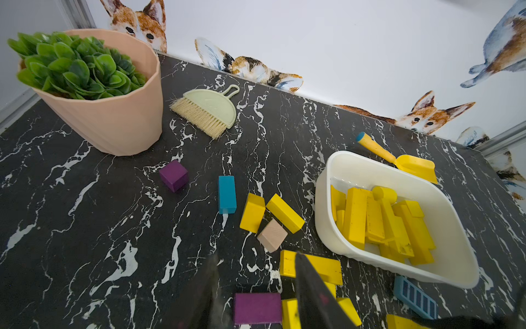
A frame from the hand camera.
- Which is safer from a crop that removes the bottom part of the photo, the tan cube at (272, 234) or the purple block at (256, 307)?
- the tan cube
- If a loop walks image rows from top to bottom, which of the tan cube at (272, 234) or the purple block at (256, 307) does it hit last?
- the purple block
